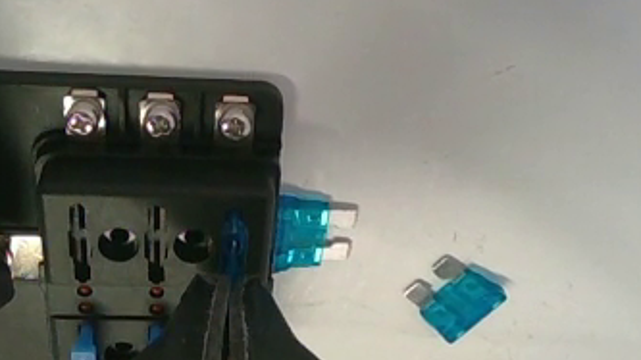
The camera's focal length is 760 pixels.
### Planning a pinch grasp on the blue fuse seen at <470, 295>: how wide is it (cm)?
1.7 cm

